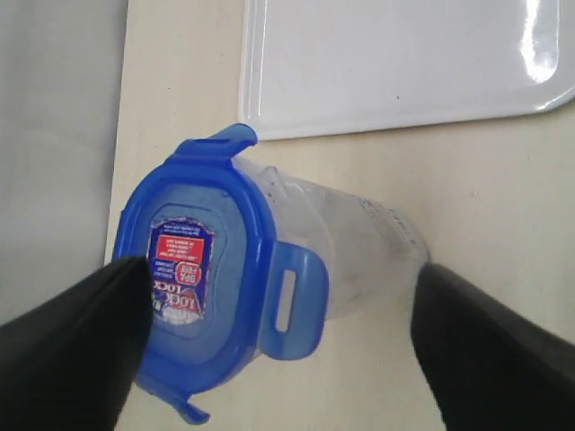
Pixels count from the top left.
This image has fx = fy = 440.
Taking depth into account, the lid @ (202, 279) and the tray @ (395, 63) are 22.3 cm apart.
In terms of distance to the camera, between the lid @ (202, 279) and point (409, 169) the larger belongs to point (409, 169).
Looking at the tray @ (395, 63) and point (55, 222), the camera sits closer to the tray @ (395, 63).
distance from point (55, 222) to point (109, 337) is roughly 43.7 cm
Seen from the camera, point (109, 337) lies at a depth of 8.9 cm.
Between point (409, 169) and point (371, 70), the distance is 7.9 cm.
The estimated distance from point (233, 76) to point (486, 154) is 23.9 cm.
